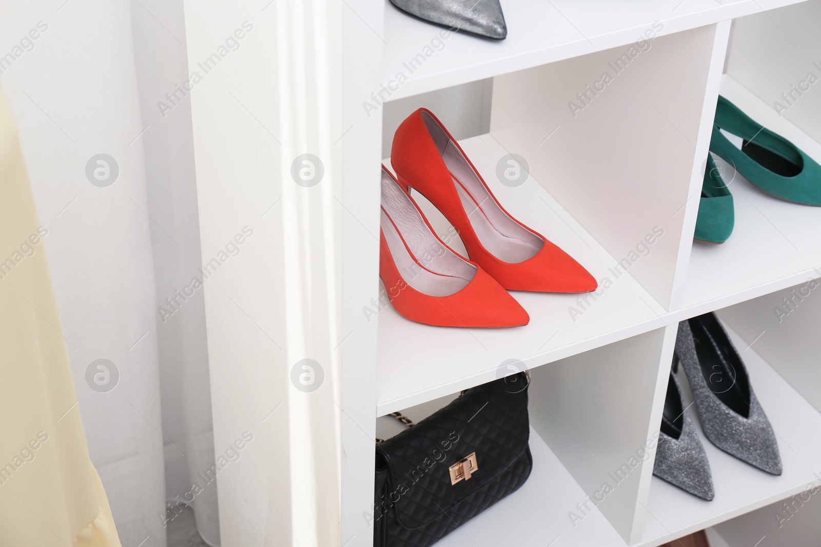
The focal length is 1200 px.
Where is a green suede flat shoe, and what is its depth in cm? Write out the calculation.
Position in the image: (714, 207)
Opposite edges: (708, 153), (714, 243)
Size in pixels = √((714 - 708)² + (243 - 153)²) = 90 px
Actual size ≈ 8.4 cm
Distance = focal length · actual size / size in pixels = 1200 · 8.4 / 90 = 112.0 cm
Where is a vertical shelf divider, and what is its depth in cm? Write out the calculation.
Position in the image: (700, 161)
Opposite edges: (675, 308), (726, 20)
Size in pixels = √((726 - 675)² + (308 - 20)²) = 292 px
Actual size ≈ 23.8 cm
Distance = focal length · actual size / size in pixels = 1200 · 23.8 / 292 = 97.8 cm
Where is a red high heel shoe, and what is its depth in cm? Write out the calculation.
Position in the image: (480, 211)
Opposite edges: (397, 129), (585, 292)
Size in pixels = √((585 - 397)² + (292 - 129)²) = 249 px
Actual size ≈ 23.0 cm
Distance = focal length · actual size / size in pixels = 1200 · 23.0 / 249 = 110.8 cm
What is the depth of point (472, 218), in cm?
113.8
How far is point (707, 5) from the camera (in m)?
0.909
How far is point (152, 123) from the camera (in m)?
1.210
